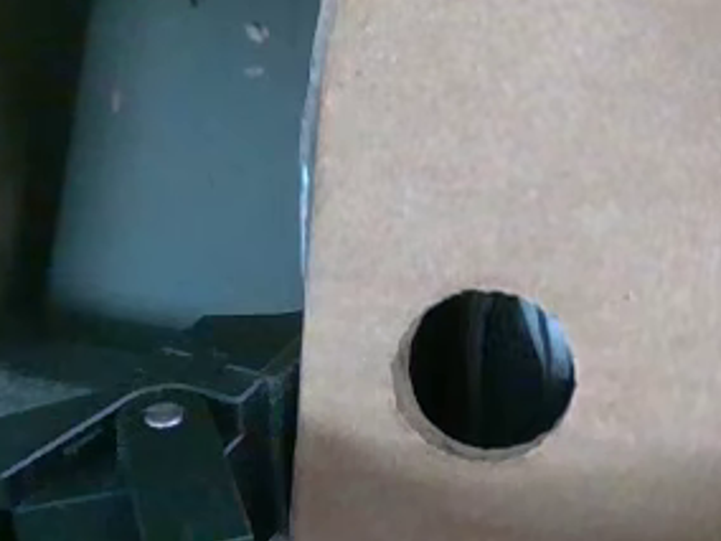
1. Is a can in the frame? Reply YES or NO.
NO
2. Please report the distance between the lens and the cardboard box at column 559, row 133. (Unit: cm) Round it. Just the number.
12
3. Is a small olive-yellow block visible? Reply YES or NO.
NO
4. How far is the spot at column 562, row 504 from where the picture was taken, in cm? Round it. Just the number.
12
